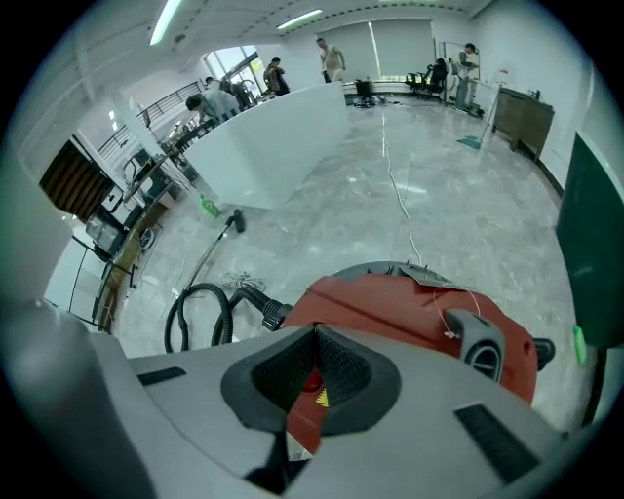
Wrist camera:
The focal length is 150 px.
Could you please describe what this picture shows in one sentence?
A fisheye view from a gripper shows a red machine with a black hose on a shiny grey floor, in a bright room where several people are standing near a long white partition.
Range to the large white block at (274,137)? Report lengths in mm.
705
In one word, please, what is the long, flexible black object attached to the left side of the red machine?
Hose
